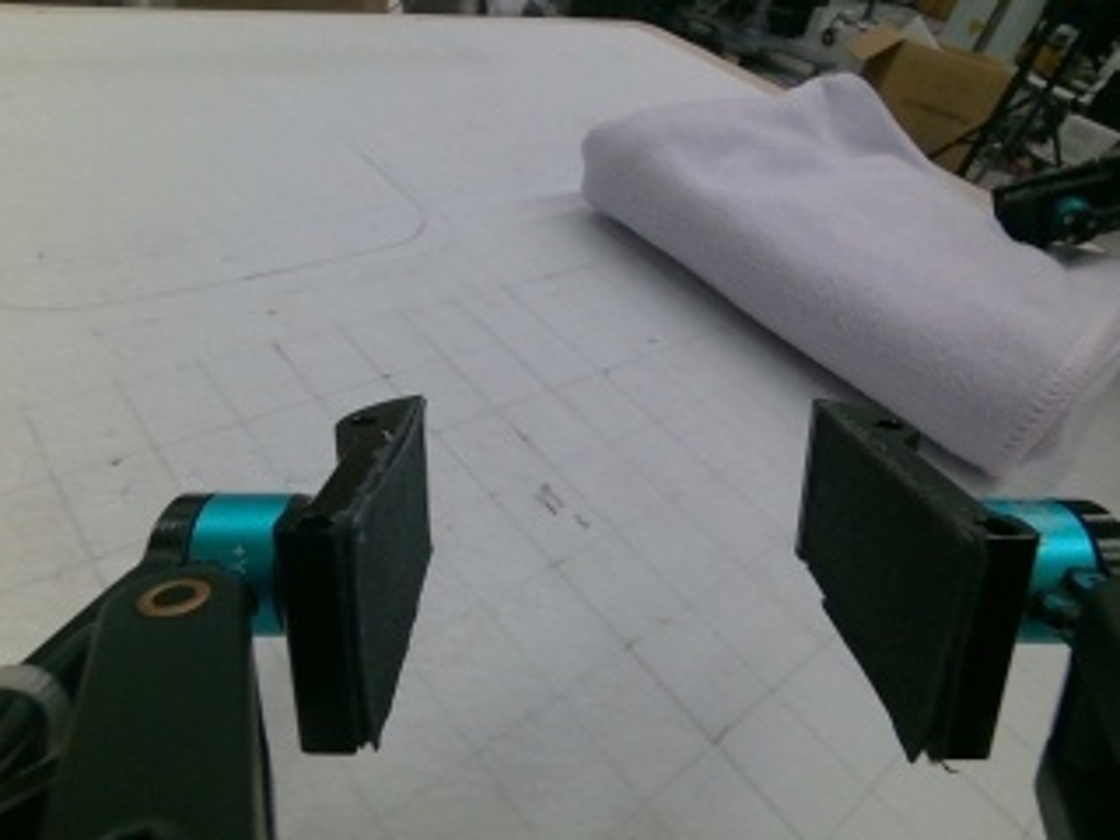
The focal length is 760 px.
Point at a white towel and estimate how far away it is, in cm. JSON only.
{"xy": [782, 187], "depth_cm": 27.9}
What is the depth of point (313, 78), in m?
0.35
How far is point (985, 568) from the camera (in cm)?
6.7
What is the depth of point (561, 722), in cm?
14.2
